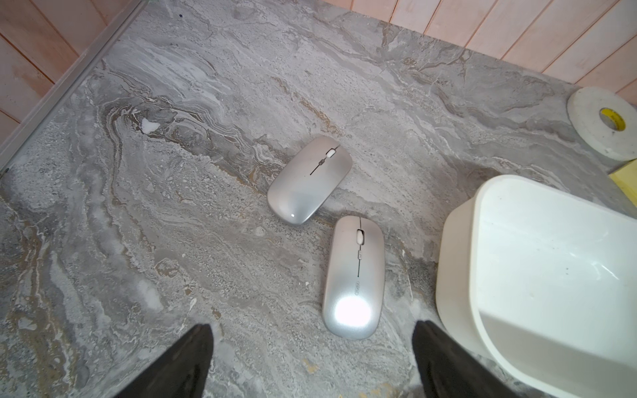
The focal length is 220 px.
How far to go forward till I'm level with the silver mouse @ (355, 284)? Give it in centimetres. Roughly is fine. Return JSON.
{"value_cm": 9}

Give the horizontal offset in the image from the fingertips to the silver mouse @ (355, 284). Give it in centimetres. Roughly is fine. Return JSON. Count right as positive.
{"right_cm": 4}

